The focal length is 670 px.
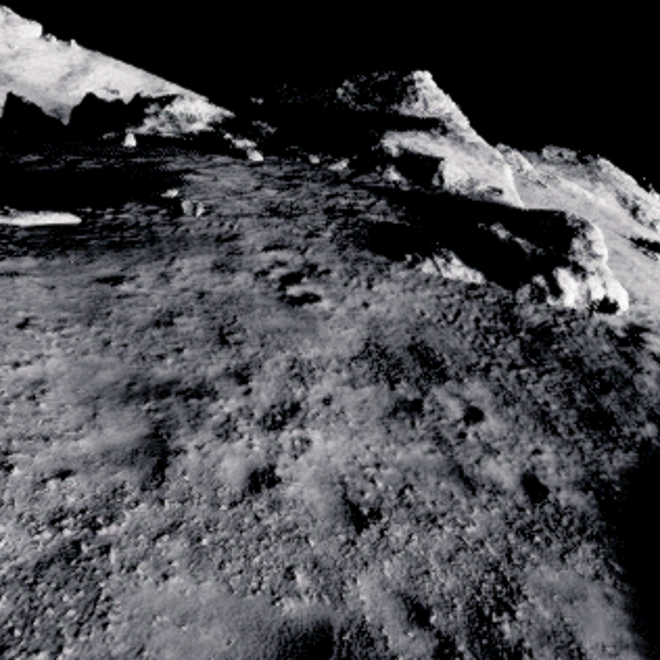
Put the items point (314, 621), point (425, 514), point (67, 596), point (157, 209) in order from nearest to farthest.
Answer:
point (67, 596) < point (314, 621) < point (425, 514) < point (157, 209)

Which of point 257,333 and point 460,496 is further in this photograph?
point 257,333

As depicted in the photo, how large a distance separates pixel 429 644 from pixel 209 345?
5593 millimetres

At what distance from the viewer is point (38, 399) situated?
7260mm

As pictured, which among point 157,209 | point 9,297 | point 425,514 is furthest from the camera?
point 157,209

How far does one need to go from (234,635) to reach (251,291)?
9.04 m

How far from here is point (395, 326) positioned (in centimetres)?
1451

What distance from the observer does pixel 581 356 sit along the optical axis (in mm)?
16537

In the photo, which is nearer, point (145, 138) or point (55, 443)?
point (55, 443)

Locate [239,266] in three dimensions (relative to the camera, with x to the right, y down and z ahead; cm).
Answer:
(-211, -148, 1494)

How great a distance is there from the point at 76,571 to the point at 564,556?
5441 mm

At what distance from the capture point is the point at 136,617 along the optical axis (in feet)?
16.5

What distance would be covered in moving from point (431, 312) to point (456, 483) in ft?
25.1

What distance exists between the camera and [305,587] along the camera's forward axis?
6.07 m

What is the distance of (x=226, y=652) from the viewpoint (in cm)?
505

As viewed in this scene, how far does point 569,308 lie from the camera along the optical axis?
2016 centimetres

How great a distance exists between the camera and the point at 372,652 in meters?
5.65

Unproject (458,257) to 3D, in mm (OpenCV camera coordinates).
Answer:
(3657, -2261, 20603)

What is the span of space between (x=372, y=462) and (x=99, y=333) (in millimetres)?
4238

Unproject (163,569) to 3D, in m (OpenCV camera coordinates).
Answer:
(-1.39, 1.91, 5.59)

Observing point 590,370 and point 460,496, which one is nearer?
point 460,496

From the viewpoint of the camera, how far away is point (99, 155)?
24024 mm

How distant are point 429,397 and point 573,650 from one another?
5.13 metres
